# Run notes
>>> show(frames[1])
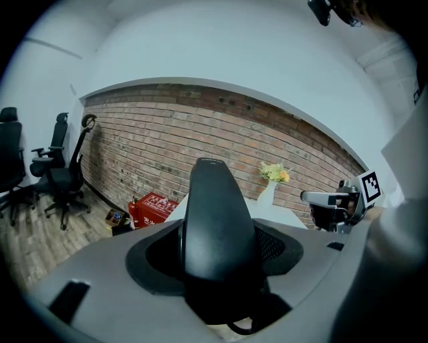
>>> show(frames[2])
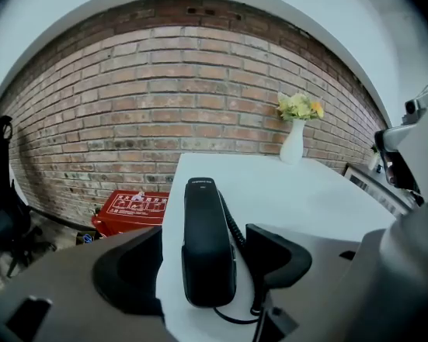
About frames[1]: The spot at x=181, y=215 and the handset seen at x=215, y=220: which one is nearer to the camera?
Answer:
The handset seen at x=215, y=220 is closest.
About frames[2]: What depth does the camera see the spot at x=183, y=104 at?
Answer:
Depth: 409 mm.
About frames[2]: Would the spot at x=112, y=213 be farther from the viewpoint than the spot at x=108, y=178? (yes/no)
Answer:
No.
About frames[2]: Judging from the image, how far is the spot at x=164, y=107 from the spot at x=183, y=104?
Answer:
My estimate is 72 mm.
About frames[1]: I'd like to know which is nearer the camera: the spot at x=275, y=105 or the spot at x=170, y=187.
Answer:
The spot at x=275, y=105 is the nearer one.
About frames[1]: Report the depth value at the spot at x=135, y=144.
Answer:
About 729 mm.
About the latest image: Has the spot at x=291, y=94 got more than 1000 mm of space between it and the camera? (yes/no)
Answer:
No.
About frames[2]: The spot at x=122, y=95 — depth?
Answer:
Approximately 341 mm.
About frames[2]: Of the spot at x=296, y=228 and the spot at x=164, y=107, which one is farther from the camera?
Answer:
That's the spot at x=164, y=107.
